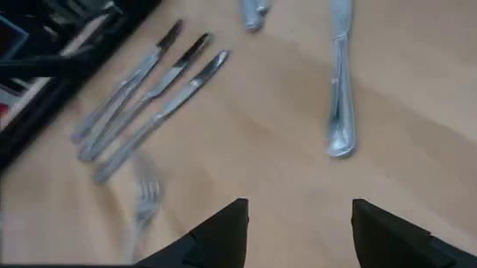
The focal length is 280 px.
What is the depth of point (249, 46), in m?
0.292
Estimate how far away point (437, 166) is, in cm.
16.7
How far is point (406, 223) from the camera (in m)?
0.081
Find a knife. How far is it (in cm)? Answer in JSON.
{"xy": [105, 170], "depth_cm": 31.9}
